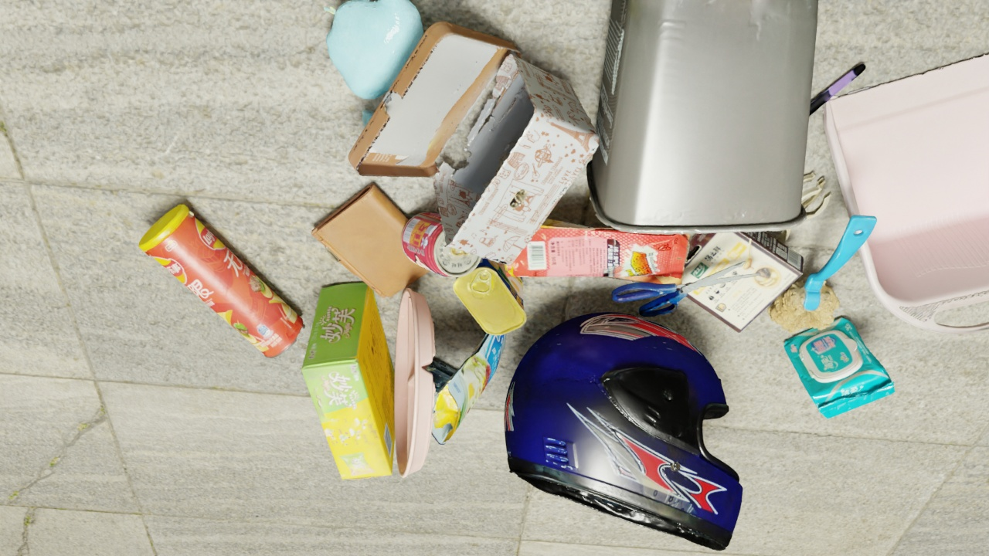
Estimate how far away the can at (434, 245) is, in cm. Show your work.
Opposite edges: (409, 219), (464, 275)
Real size ≈ 9.0 cm
Apparent size = sqrt((464 - 409)^2 + (275 - 219)^2) = 78 px
Focal length ≈ 710 px
Depth = focal length * real size / apparent size = 710 * 9.0 / 78 = 81.9 cm
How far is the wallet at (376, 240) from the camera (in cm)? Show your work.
Opposite edges: (342, 204), (406, 287)
Real size ≈ 12.8 cm
Apparent size = sqrt((406 - 342)^2 + (287 - 204)^2) = 105 px
Depth = focal length * real size / apparent size = 710 * 12.8 / 105 = 86.6 cm
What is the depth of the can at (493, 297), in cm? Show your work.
Opposite edges: (475, 268), (519, 328)
Real size ≈ 9.1 cm
Apparent size = sqrt((519 - 475)^2 + (328 - 268)^2) = 74 px
Depth = focal length * real size / apparent size = 710 * 9.1 / 74 = 87.3 cm
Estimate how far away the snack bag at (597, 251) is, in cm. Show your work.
Opposite edges: (520, 252), (686, 259)
Real size ≈ 19.1 cm
Apparent size = sqrt((686 - 520)^2 + (259 - 252)^2) = 166 px
Depth = focal length * real size / apparent size = 710 * 19.1 / 166 = 81.7 cm
